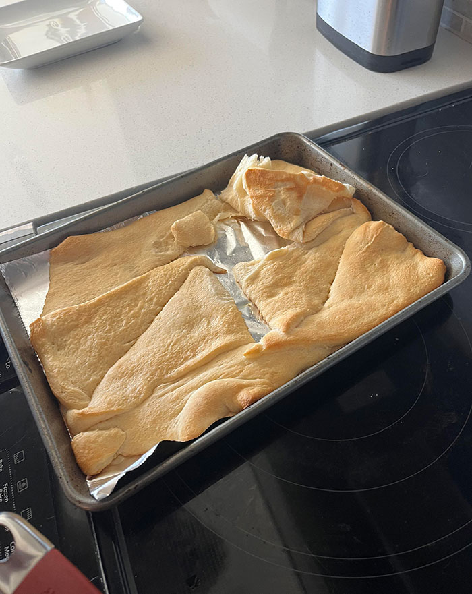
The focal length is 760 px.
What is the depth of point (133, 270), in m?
0.812
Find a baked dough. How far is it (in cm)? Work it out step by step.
Pixel: (193, 330)
Edge pixels: (51, 381), (392, 229)
Size in the image = sqrt((392 - 51)**2 + (381 - 229)**2) = 373 px
True size ~ 37.0 cm
Depth = focal length * true size / size in the image = 760 * 37.0 / 373 = 75.4 cm
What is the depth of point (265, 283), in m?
0.781
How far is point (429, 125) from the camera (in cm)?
99.1
